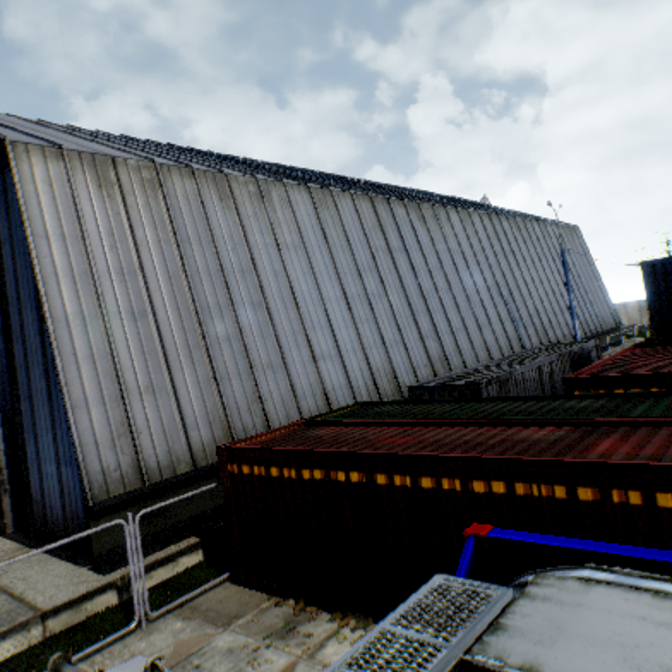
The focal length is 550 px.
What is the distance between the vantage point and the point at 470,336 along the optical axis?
92.6 ft

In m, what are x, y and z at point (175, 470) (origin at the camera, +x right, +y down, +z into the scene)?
(-4.21, 3.48, 14.55)

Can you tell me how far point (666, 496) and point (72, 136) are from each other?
21995mm

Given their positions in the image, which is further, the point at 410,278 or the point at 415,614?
the point at 410,278

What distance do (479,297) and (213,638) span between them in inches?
954

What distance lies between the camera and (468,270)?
102 ft

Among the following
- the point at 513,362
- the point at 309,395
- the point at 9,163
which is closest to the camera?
the point at 9,163

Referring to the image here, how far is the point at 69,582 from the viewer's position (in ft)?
40.8

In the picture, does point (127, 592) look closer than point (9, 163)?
Yes

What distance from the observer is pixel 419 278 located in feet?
87.1

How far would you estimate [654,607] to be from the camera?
3837mm

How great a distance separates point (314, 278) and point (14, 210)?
10242 mm

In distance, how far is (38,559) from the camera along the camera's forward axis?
1423cm

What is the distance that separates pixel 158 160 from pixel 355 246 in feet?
29.8

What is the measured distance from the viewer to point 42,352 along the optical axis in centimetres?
1458

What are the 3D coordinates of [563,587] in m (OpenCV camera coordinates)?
(1.71, 1.88, 4.27)

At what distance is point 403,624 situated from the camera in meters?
4.07

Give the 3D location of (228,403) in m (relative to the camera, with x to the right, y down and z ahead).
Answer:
(-3.20, 1.97, 16.42)

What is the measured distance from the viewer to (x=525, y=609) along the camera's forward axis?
4.04 meters

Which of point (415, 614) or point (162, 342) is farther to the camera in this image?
point (162, 342)

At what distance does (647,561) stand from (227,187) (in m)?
17.7

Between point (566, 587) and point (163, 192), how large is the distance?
1613 cm

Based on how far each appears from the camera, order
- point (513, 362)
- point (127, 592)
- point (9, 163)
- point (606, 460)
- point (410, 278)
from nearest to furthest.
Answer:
point (606, 460), point (127, 592), point (9, 163), point (513, 362), point (410, 278)
